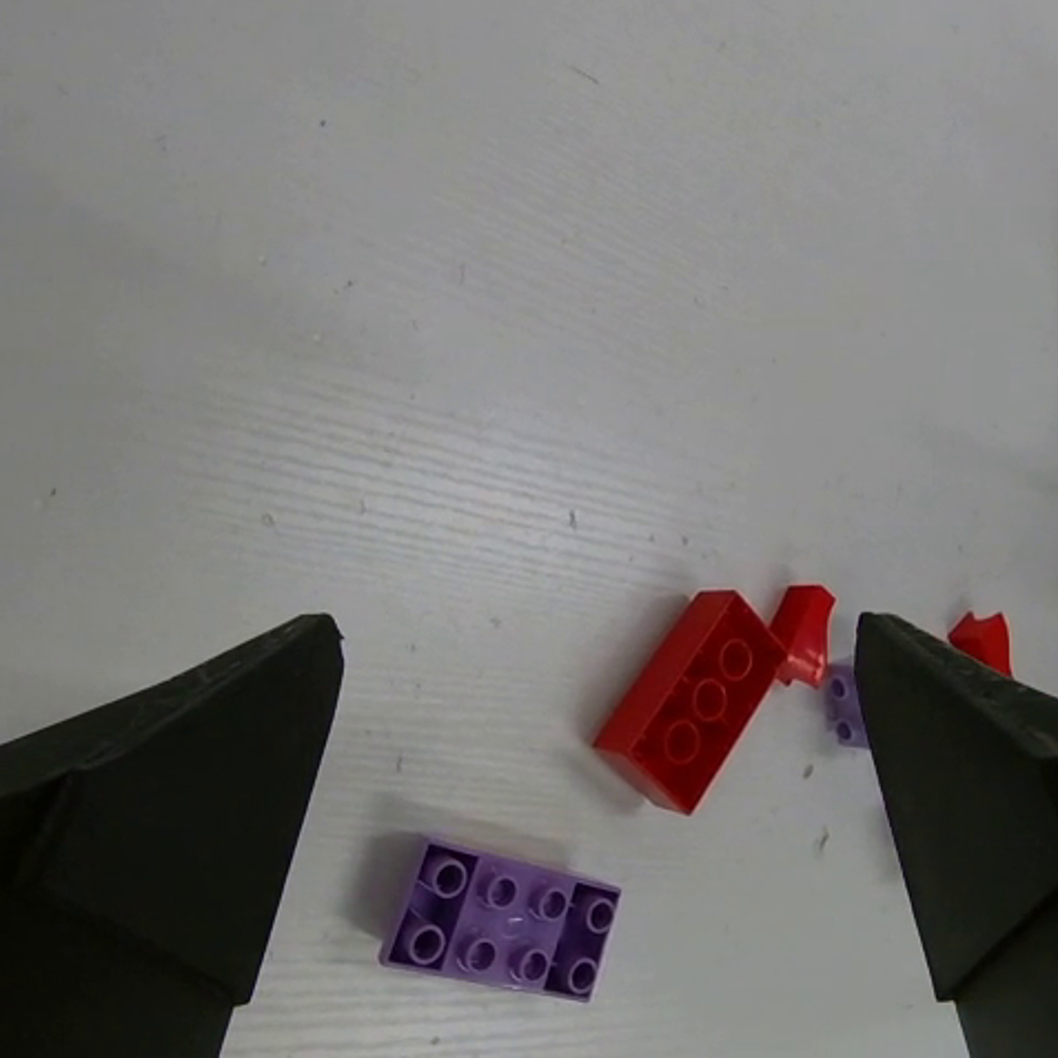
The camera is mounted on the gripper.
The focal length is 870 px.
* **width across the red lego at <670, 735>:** 3.6 centimeters
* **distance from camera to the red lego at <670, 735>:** 26.3 centimeters
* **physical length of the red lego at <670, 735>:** 6.6 centimeters
